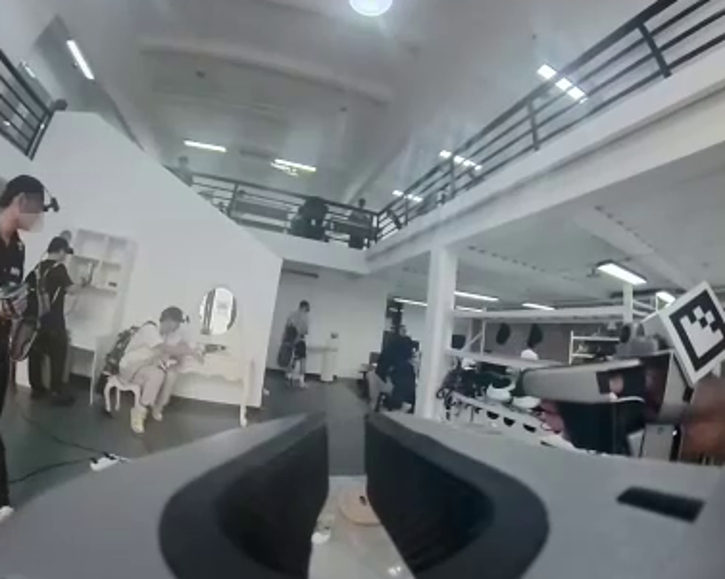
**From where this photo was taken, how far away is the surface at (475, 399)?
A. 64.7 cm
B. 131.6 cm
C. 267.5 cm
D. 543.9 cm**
C.

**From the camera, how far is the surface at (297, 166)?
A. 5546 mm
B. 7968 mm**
B.

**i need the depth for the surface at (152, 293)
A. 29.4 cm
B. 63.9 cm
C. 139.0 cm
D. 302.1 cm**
D.

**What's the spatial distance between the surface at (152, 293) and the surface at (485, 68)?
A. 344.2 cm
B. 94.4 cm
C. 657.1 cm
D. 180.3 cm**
C.

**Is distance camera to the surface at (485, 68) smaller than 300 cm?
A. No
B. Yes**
A.

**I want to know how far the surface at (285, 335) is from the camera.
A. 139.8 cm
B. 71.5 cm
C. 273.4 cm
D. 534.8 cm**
D.

